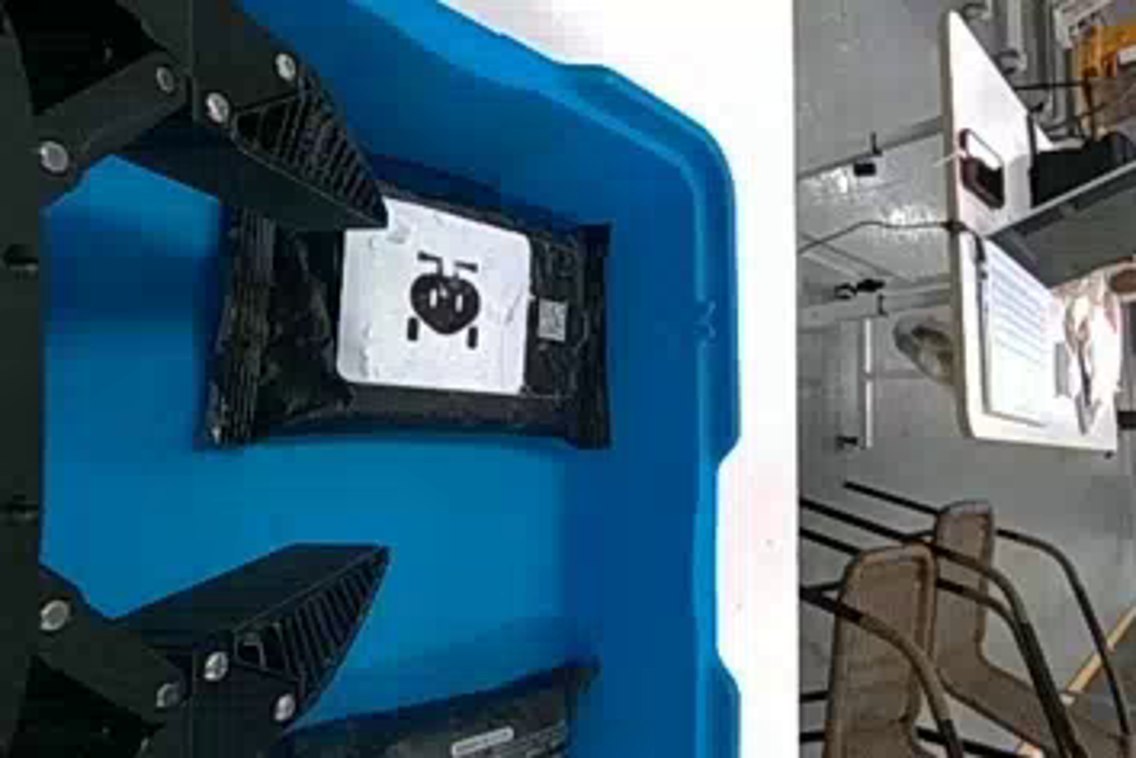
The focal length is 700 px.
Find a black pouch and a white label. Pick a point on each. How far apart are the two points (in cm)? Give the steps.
Black pouch: at (425, 322), depth ≈ 21.5 cm
White label: at (438, 268), depth ≈ 21.9 cm
Gap in the image plane ≈ 1.8 cm
Depth gap = 21.9 − 21.5 = 0.4 cm
Straight-line distance = √(gap in the image plane² + depth gap²) = √(1.8² + 0.4²) = 1.8 cm
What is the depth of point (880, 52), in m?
2.549
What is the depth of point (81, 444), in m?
0.173
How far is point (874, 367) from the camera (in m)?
2.294
